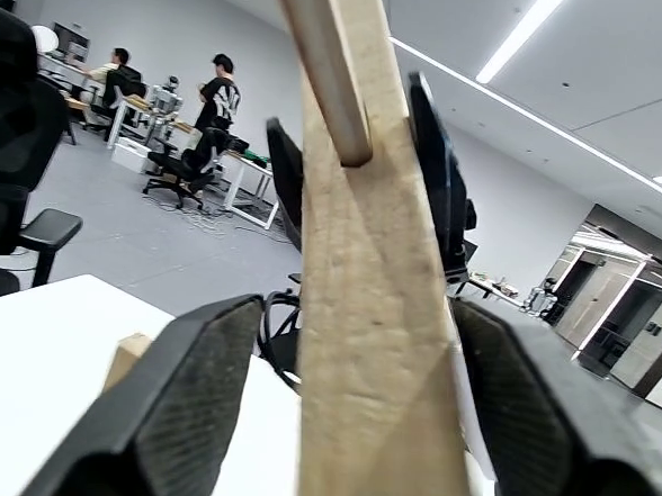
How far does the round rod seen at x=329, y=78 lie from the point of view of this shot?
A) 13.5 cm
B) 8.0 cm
B
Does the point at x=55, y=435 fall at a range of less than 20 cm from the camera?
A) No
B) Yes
A
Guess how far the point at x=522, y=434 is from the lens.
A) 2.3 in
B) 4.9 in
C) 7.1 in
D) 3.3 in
A
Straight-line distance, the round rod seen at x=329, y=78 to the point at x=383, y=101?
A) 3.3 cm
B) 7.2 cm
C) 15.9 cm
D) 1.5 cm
A
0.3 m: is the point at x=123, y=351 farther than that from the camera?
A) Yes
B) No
B
